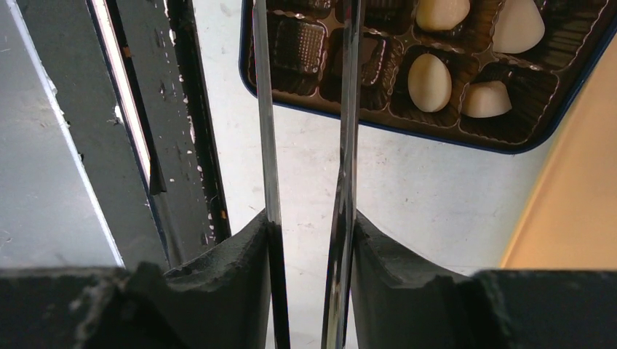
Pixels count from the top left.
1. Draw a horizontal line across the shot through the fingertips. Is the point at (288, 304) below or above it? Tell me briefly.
The point at (288, 304) appears below the fingertips in the shot.
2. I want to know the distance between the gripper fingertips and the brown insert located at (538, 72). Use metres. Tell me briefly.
Close to 0.155 m.
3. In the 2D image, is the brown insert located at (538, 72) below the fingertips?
No.
